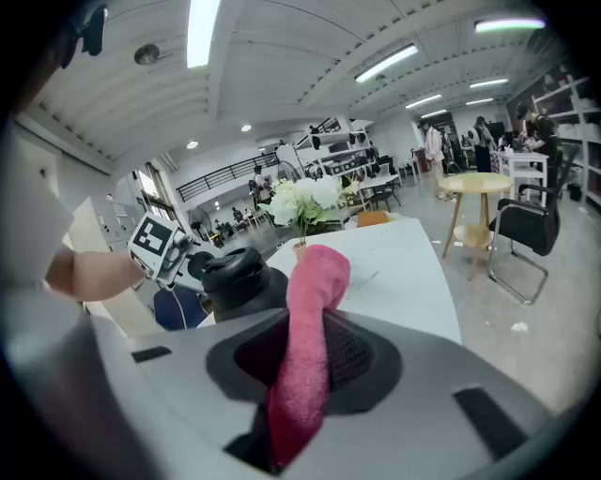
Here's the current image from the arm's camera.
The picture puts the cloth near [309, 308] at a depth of 9.4 centimetres.
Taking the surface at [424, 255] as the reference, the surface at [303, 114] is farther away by 244.4 centimetres.
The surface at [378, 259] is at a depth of 39.8 centimetres.
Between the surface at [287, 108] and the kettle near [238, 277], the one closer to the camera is the kettle near [238, 277].
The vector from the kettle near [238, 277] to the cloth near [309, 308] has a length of 11.2 centimetres.
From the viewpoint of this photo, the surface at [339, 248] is 55.6 centimetres away.
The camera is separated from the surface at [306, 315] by 9.0 centimetres.
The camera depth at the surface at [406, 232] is 45.2 centimetres.
